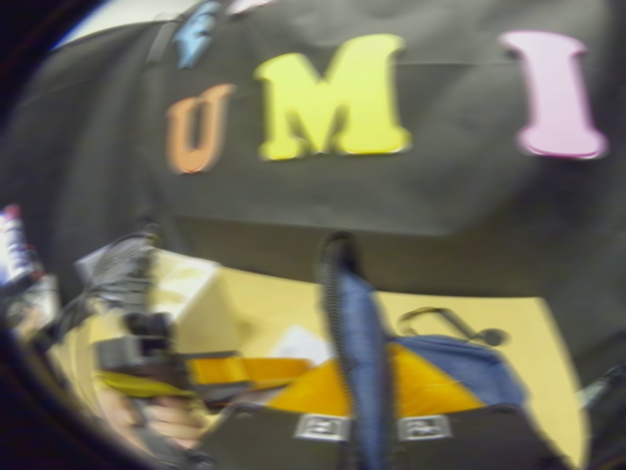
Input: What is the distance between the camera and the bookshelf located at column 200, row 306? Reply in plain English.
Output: Depth: 0.380 m.
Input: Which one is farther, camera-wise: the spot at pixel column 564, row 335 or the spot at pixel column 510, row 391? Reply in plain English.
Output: Farther: the spot at pixel column 564, row 335
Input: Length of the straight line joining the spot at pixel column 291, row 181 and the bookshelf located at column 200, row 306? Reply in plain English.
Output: They're about 0.377 m apart.
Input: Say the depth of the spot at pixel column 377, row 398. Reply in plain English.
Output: I'd say 0.079 m.
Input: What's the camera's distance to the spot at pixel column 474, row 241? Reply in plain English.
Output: I'd say 0.435 m.
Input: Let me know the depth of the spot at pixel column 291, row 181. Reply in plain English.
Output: The spot at pixel column 291, row 181 sits about 0.608 m away.
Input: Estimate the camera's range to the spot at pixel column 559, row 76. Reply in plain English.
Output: That's 0.202 m.
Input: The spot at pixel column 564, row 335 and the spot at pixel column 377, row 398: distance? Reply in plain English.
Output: About 0.673 m.
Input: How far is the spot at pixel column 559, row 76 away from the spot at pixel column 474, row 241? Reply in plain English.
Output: I get 0.415 m.
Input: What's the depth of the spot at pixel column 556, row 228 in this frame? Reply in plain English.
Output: I'd say 0.329 m.
